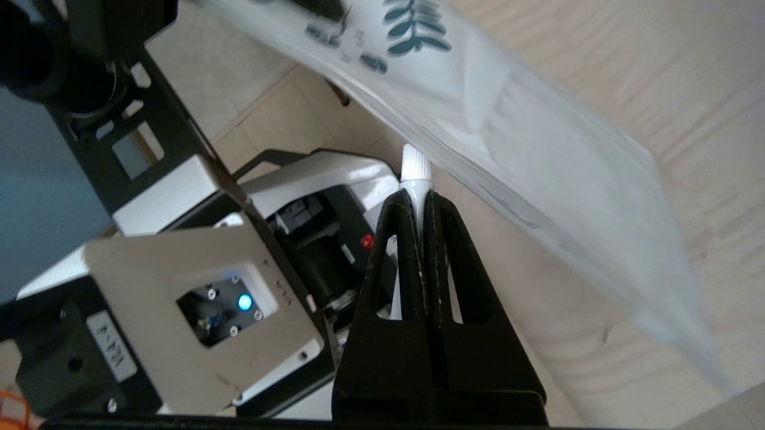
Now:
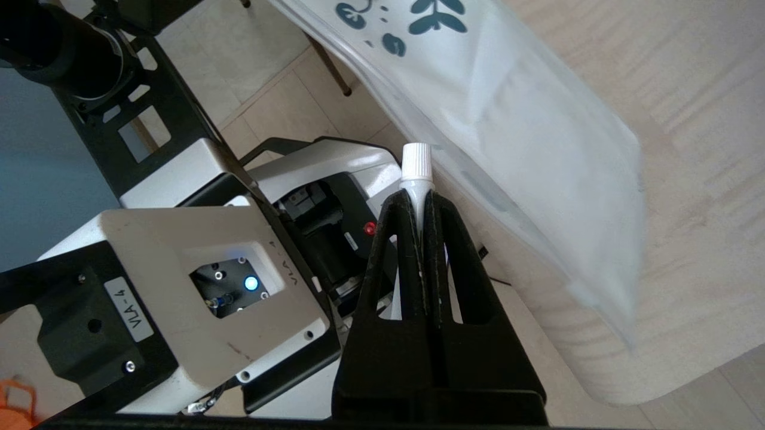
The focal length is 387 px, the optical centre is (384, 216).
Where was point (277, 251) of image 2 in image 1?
[270, 270]
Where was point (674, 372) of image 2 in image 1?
[675, 409]
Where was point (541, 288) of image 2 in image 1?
[537, 321]
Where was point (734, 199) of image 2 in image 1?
[735, 231]
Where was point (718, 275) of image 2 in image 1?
[719, 309]
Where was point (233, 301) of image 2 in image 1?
[226, 320]
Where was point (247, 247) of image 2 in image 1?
[239, 268]
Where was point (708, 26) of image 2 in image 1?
[706, 55]
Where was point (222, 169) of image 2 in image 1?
[215, 187]
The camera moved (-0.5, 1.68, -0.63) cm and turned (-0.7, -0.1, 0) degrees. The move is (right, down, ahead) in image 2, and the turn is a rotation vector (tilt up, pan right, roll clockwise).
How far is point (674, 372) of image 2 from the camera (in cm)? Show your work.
Same point in image 1: (675, 409)
Lens distortion: small
Corrected for the turn = (675, 409) rotated by (0.7, 0.1, 0) degrees = (674, 403)
Shift in y = 403 - 372 = 31 px
Pixels from centre = 403 - 216 = 187 px
Depth = (focal length · move down - pixels from centre · move ahead) / shift = (387 · 1.68 - 187 · (-0.63)) / 31 = (650.16 - (-117.81)) / 31 = 767.97 / 31 = 24.8 cm
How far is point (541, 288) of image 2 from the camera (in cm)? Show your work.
Same point in image 1: (537, 321)
Lens distortion: small
Corrected for the turn = (537, 321) rotated by (0.7, 0.1, 0) degrees = (537, 316)
Shift in y = 316 - 288 = 28 px
Pixels from centre = 316 - 216 = 100 px
Depth = (focal length · move down - pixels from centre · move ahead) / shift = (387 · 1.68 - 100 · (-0.63)) / 28 = (650.16 - (-63)) / 28 = 713.16 / 28 = 25.5 cm
